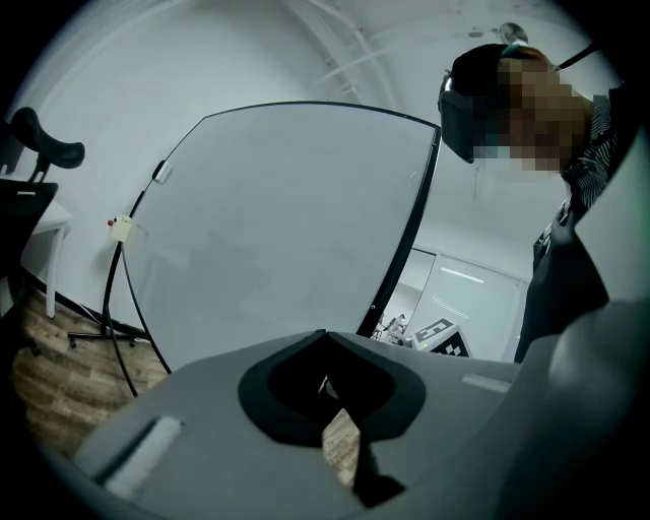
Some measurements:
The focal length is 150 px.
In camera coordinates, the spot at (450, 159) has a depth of 6 ft.
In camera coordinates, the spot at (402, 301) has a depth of 7 ft.
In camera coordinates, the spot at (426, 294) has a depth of 6 ft.
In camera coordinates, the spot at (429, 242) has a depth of 7 ft.
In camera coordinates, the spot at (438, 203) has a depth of 7 ft.
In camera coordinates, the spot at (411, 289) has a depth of 7 ft.
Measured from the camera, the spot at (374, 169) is 1 ft away.
